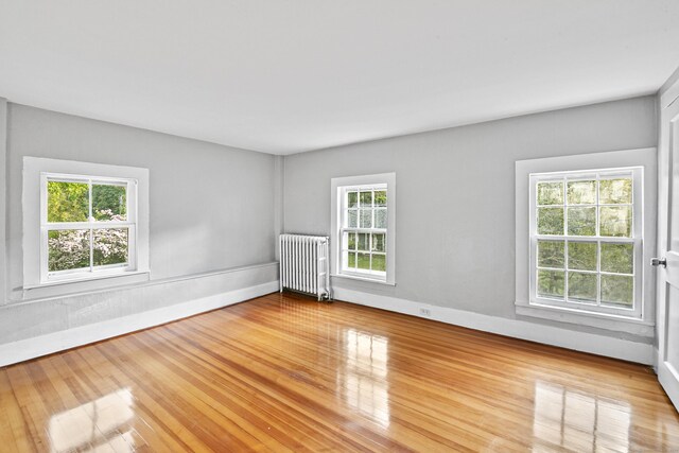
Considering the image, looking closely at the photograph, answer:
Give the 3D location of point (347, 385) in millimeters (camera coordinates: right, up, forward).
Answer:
(63, -1258, 2506)

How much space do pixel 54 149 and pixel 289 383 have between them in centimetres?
329

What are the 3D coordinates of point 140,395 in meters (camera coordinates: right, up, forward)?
(-1.50, -1.27, 2.39)

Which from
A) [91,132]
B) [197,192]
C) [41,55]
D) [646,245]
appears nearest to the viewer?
[41,55]

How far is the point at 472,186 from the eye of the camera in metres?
3.73

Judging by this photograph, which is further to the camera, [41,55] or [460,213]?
[460,213]

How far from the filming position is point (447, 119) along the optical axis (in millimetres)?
3531

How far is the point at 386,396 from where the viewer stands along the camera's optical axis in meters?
2.36

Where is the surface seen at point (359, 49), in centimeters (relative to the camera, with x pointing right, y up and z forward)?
(13, 113, 202)

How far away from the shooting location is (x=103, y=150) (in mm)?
3562

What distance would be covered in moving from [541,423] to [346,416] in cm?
126

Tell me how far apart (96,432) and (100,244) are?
2.34 meters

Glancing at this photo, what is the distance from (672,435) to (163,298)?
4.73 metres

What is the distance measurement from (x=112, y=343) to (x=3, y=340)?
2.74 ft

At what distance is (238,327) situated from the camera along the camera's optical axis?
3840 millimetres

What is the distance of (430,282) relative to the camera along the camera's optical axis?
4070 millimetres

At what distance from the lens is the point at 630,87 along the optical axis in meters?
2.62

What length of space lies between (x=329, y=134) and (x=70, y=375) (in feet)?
11.9

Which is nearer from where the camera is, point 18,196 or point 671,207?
point 671,207

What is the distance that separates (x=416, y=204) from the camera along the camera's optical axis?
4.18 meters

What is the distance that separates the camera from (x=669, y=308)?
2330 mm

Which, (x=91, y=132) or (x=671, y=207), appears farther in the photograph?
(x=91, y=132)

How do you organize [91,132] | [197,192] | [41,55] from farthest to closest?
[197,192]
[91,132]
[41,55]
